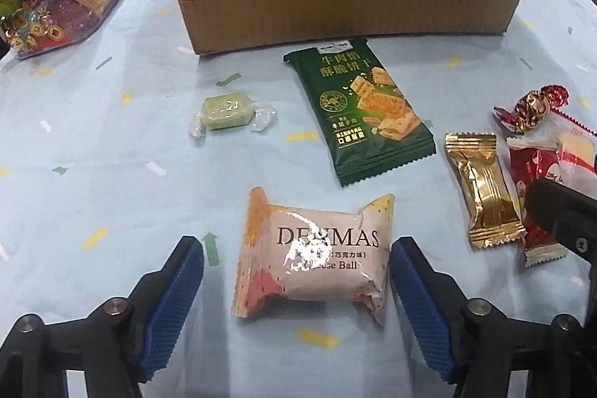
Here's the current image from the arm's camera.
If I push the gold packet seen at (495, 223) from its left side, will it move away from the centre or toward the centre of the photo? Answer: away from the centre
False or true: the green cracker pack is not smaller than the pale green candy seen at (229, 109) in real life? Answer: true
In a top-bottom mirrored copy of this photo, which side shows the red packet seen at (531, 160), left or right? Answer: right
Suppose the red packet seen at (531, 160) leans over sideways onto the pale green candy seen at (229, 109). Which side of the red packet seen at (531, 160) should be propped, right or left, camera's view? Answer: left
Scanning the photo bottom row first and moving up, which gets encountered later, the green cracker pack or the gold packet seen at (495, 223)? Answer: the green cracker pack
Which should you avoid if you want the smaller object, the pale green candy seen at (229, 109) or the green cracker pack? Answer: the green cracker pack
